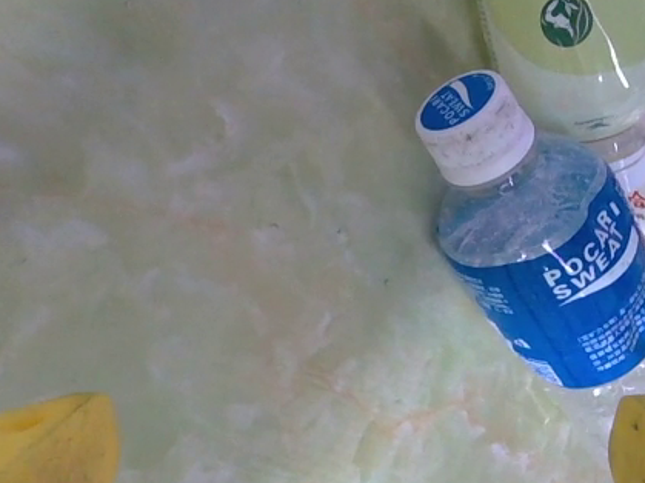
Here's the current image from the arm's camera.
Operator: Please report the distance between the lens and the blue bottle @ [548, 262]. Measure in mm.
Robot: About 177 mm from the camera.
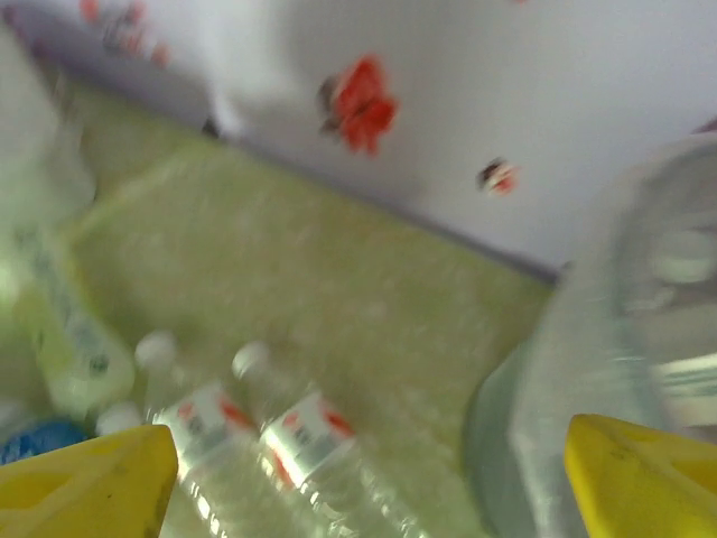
Operator: Please report the distance between the lens and the spot at [553, 500]. Measure in mm.
Robot: About 239 mm from the camera.
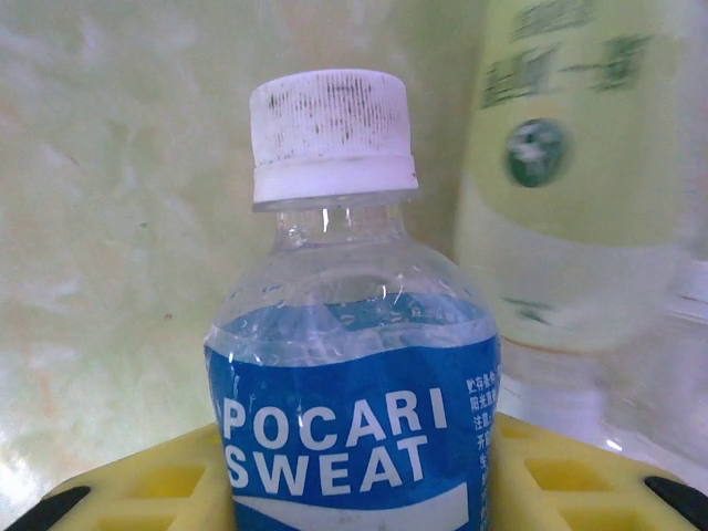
Operator: Please report the distance between the lens and the blue-label bottle @ [345, 366]. Measure in mm.
Robot: About 58 mm from the camera.
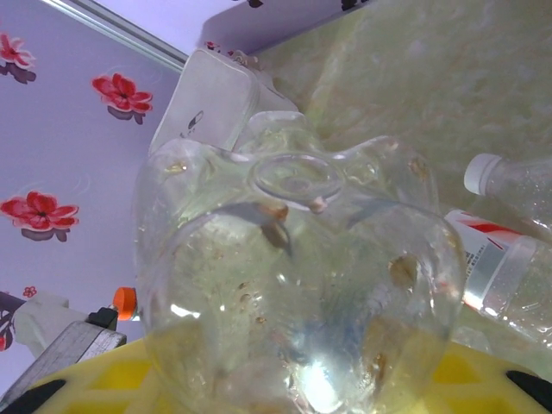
Operator: Please report the distance between the lens and the spot at [379, 84]. Measure in mm.
Robot: About 392 mm from the camera.
